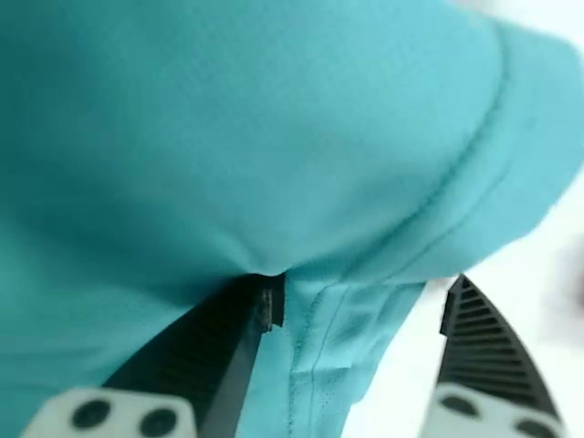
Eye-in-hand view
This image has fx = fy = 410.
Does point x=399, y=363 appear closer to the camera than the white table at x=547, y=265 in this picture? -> no
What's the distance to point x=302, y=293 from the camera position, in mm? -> Close to 124 mm.
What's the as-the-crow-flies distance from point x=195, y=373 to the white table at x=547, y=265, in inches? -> I get 3.7 in.
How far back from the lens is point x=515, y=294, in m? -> It's about 0.117 m away.
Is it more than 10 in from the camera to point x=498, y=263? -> no
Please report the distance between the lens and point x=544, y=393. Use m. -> 0.079 m or so.
